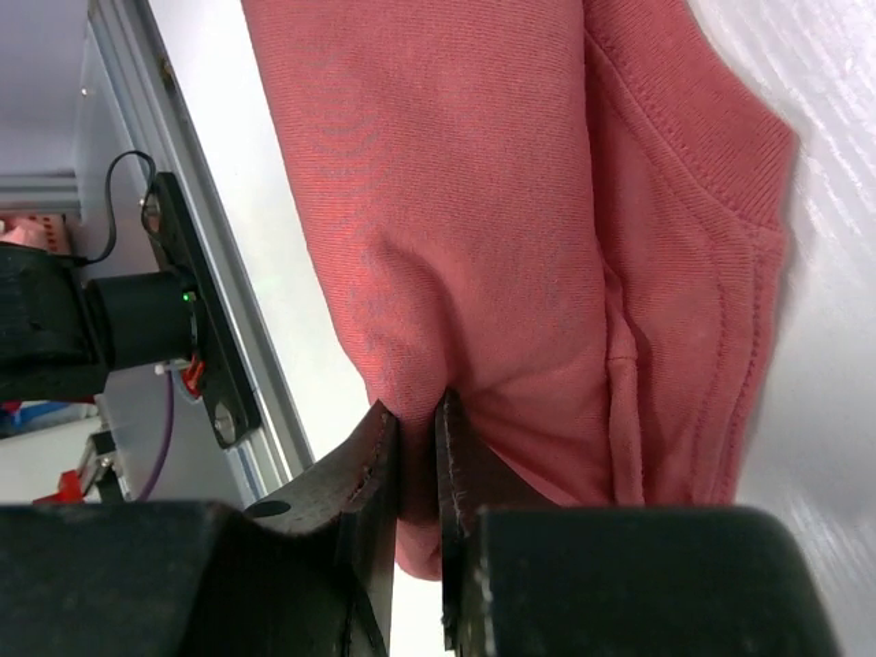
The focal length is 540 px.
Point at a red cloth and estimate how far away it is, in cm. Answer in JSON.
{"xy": [539, 184], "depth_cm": 12.3}
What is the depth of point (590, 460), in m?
0.15
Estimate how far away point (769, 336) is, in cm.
12.0
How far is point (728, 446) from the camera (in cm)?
13.1
